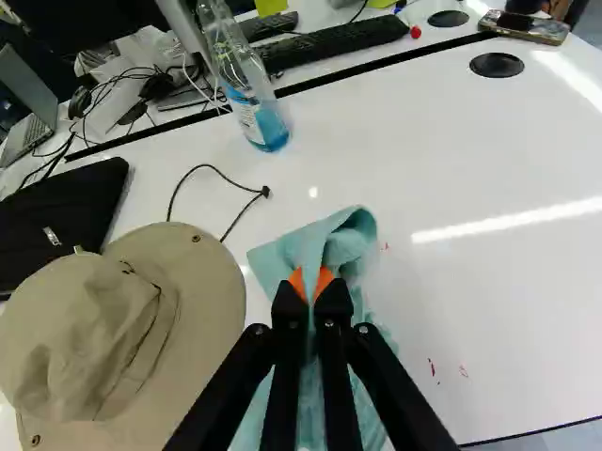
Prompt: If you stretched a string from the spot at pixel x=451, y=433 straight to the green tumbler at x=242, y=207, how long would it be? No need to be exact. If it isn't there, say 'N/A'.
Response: N/A

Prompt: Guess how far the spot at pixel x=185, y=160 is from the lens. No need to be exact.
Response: 45 cm

